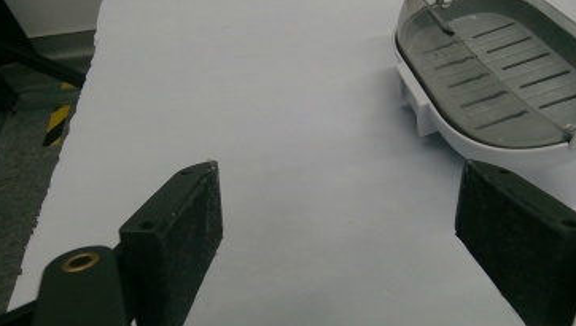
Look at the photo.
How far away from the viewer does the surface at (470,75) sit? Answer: 17.9 centimetres.
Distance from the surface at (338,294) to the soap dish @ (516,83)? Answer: 14.2 centimetres.
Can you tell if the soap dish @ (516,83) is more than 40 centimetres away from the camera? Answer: Nope.
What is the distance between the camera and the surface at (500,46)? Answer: 19.3 centimetres.
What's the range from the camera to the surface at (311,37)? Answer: 27.6 centimetres.
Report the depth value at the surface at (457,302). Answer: 14.3 centimetres.
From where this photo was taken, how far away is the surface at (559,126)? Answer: 14.4 centimetres.
